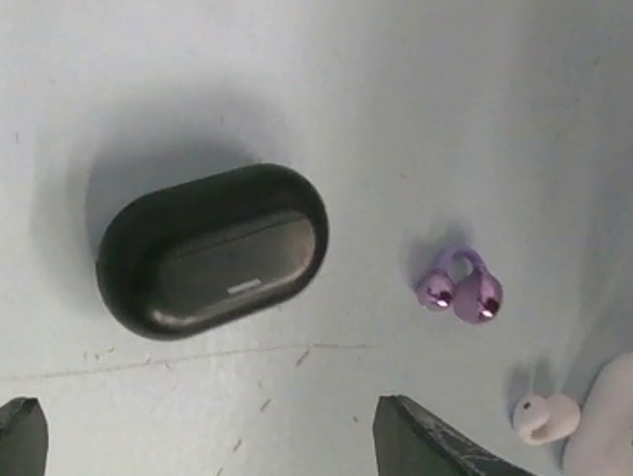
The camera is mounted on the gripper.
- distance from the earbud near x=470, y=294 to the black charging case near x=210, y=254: 11cm
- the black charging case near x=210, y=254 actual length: 6cm
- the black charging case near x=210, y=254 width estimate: 4cm
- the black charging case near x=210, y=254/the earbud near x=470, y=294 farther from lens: The earbud
